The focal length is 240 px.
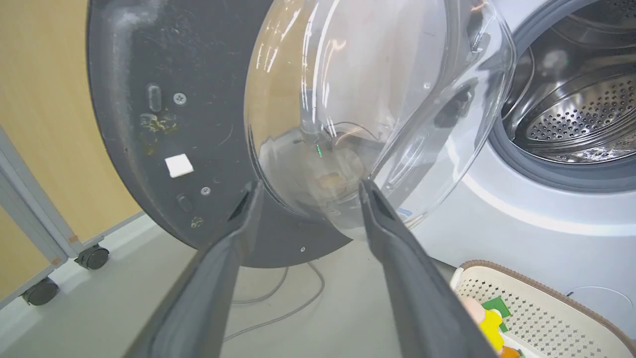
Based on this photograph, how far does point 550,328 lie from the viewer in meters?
0.44

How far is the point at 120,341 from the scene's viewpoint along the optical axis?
1.635 ft

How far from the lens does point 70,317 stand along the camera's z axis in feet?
1.77

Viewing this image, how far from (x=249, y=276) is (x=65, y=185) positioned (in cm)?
44.7

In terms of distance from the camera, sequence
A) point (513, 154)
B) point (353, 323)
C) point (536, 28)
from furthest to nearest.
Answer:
point (353, 323) → point (513, 154) → point (536, 28)

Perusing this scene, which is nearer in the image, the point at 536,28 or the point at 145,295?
the point at 536,28

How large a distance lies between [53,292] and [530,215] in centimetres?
113.2

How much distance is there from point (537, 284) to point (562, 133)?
474mm

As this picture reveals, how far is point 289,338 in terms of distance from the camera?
0.51 metres

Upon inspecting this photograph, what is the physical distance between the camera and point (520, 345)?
47.4cm

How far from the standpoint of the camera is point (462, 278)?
475 mm

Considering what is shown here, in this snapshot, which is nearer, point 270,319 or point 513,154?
point 513,154

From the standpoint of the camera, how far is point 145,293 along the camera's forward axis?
0.59 m

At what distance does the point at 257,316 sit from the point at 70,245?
17.46 inches

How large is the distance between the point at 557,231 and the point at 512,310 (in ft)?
0.61

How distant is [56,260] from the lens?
50.6 centimetres

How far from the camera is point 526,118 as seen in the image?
68.1 cm

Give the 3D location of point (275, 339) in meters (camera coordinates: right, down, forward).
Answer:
(-0.082, 0.354, 0.509)

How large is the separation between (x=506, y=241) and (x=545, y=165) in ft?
0.59

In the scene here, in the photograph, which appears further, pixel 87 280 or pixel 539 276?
pixel 87 280

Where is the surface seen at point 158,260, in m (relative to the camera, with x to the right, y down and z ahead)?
(-0.438, 0.247, 0.680)

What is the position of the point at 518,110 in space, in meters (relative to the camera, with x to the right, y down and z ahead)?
(0.603, -0.184, 0.684)

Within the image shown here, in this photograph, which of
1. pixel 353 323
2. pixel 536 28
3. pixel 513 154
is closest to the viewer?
pixel 536 28
